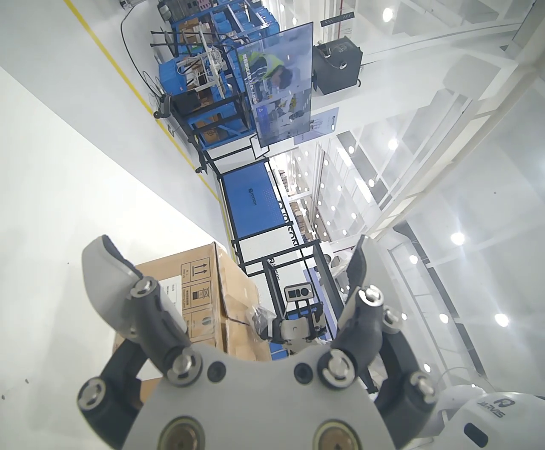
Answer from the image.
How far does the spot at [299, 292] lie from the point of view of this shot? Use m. 0.47
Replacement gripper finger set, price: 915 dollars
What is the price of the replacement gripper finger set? The replacement gripper finger set costs 915 dollars.
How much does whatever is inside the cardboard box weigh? I can't tell the weight of the box's contents from a photo.
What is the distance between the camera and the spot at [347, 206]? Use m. 6.09
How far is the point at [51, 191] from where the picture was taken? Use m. 0.25
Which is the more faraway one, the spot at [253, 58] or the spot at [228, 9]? spot at [228, 9]
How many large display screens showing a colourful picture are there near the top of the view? There is one large display screen there.
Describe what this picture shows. A gripper with grey and black fingers is in front of a cardboard box in a bright, white industrial hall, with a large screen, blue equipment and dark frames in the background, all seen at a tilted angle.
